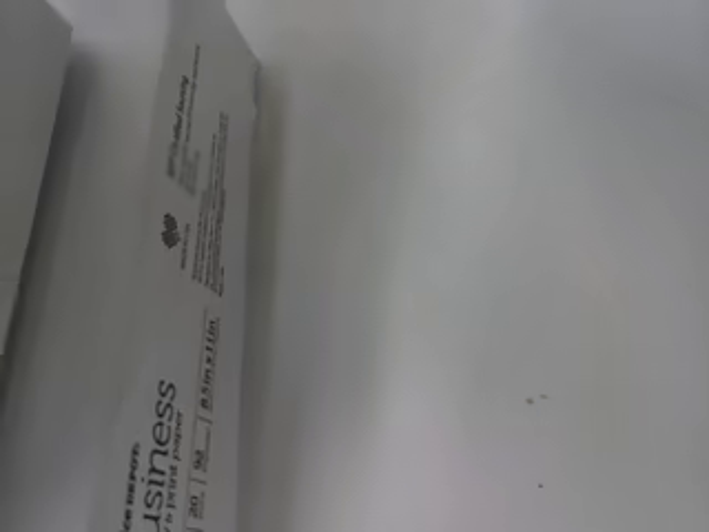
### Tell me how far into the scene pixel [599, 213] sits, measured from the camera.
~16.7 cm.

